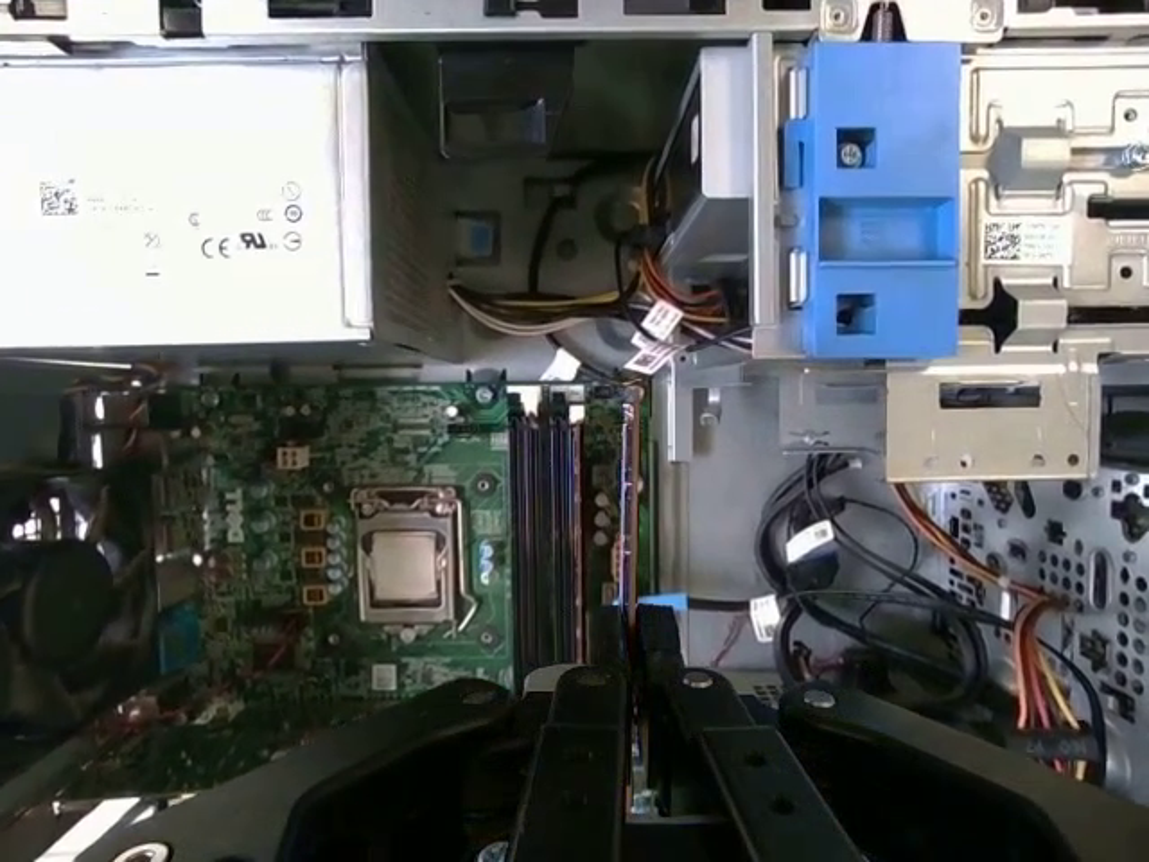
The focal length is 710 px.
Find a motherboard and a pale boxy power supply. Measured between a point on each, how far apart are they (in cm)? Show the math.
Motherboard: pixel (270, 521), depth ~ 34.4 cm
Pale boxy power supply: pixel (171, 198), depth ~ 19.5 cm
Offset across the image ~ 11.3 cm
Depth offset = 34.4 - 19.5 = 14.9 cm
Total distance = sqrt(offset across the image**2 + depth offset**2) = sqrt(11.3**2 + 14.9**2) = 18.7 cm
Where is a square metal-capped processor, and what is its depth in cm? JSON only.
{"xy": [406, 568], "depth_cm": 34.0}
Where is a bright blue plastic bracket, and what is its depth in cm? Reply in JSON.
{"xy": [873, 198], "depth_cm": 18.5}
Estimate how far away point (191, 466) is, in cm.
34.2
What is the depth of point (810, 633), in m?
0.349
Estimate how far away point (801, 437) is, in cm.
30.0
